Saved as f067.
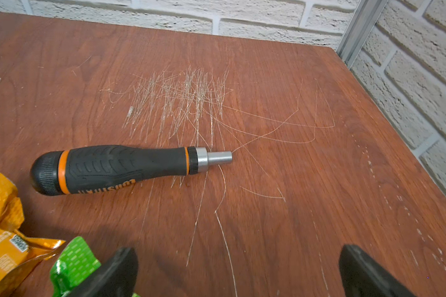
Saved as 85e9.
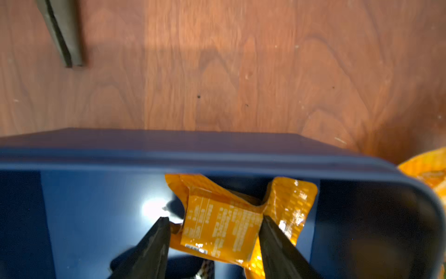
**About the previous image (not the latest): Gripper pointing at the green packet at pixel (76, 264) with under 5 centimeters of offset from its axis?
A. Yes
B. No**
B

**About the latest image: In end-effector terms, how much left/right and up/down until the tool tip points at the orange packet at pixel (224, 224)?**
0.3 centimeters to the right, 1.6 centimeters up

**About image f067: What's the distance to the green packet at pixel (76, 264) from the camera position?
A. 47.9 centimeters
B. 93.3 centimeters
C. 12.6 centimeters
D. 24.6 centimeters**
C

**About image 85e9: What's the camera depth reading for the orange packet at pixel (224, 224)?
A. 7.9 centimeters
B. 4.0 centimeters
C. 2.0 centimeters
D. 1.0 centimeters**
A

